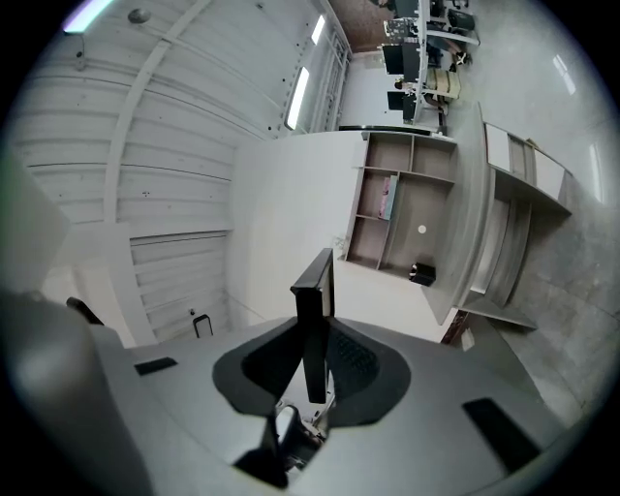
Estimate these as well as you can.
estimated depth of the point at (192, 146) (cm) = 33.2
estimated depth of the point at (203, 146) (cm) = 33.3
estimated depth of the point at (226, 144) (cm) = 33.5
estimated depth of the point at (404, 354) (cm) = 5.1
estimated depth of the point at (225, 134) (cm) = 32.7
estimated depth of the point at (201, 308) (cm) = 41.2
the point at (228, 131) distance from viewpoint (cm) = 32.5
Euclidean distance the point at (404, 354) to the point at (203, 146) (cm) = 58.5
